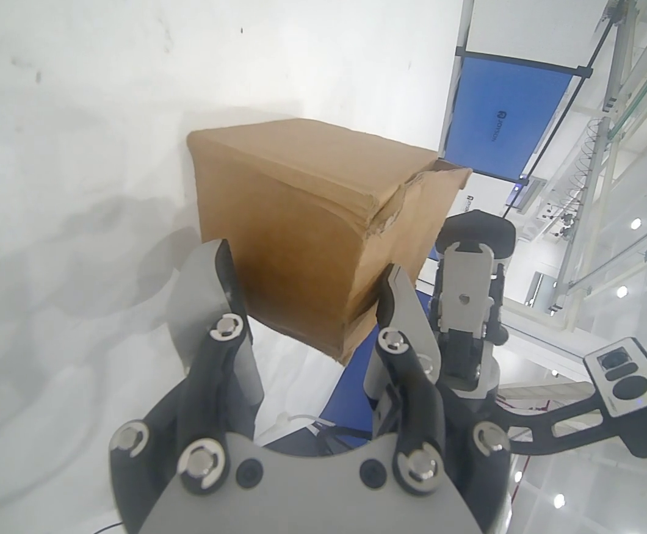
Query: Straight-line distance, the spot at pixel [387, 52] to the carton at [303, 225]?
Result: 217 millimeters
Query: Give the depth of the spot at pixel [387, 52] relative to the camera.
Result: 233 millimeters
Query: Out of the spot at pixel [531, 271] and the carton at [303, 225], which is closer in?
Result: The carton at [303, 225]
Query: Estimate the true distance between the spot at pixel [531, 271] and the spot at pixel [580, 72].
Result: 5050 millimeters
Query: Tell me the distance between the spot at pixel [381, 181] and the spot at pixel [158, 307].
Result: 110 millimeters
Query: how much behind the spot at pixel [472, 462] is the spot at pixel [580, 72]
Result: 2244 millimeters
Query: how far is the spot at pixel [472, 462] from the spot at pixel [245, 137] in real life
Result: 126 millimeters
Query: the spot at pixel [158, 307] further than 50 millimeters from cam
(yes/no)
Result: Yes
